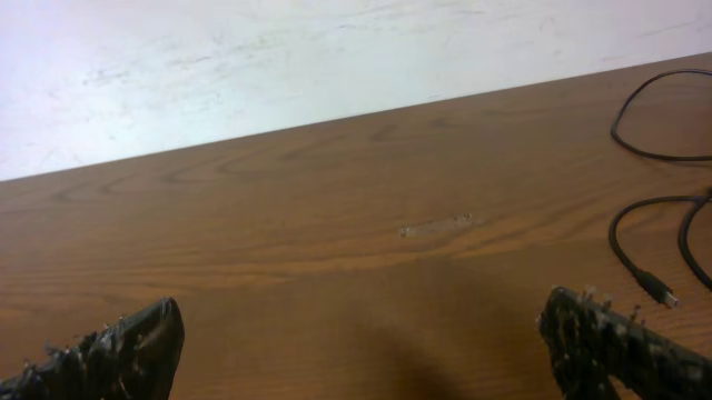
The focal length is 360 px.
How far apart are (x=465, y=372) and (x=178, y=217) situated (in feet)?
1.270

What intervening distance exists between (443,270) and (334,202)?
6.33 inches

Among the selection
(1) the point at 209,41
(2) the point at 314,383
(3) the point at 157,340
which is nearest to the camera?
(3) the point at 157,340

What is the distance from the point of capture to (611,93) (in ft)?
1.665

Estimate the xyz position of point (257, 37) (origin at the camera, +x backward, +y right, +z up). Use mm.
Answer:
(-542, -143, 244)

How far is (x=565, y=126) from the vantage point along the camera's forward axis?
0.462 m

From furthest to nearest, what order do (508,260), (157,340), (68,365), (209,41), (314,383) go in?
1. (209,41)
2. (508,260)
3. (314,383)
4. (157,340)
5. (68,365)

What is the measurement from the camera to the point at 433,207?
385 mm

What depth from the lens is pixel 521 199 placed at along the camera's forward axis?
0.368 metres

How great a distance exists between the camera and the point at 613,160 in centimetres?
38.8

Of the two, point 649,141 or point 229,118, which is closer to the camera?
point 649,141

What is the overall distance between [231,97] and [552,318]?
0.596 meters

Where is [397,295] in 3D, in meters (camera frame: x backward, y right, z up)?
(-0.303, 0.038, -0.081)

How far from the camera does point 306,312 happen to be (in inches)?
12.06

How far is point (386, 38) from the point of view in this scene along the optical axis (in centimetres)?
54.2

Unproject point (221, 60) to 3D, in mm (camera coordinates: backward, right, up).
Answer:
(-561, -204, 216)

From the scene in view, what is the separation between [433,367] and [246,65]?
1.663ft

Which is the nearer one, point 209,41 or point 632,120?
point 632,120

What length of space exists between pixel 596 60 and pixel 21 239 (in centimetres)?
88.6

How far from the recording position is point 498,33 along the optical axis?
53.7 cm

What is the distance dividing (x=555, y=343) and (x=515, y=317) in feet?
0.646

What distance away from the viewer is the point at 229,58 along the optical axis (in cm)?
55.9

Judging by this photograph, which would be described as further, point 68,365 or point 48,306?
point 48,306
